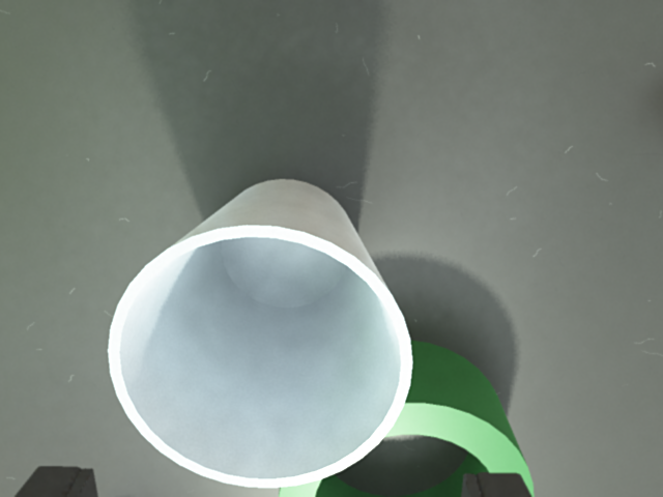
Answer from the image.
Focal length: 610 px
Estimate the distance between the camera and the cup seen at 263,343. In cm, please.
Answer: 24.3 centimeters
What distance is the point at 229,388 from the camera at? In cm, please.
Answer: 21.6 centimeters
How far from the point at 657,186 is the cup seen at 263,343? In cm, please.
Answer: 17.3 centimeters
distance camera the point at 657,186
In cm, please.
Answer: 25.0 centimeters
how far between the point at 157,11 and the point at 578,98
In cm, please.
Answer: 16.3 centimeters
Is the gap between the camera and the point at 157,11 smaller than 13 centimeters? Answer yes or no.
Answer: no
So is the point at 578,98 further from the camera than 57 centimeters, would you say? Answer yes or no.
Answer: no
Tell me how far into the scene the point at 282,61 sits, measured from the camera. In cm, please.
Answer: 23.3 centimeters
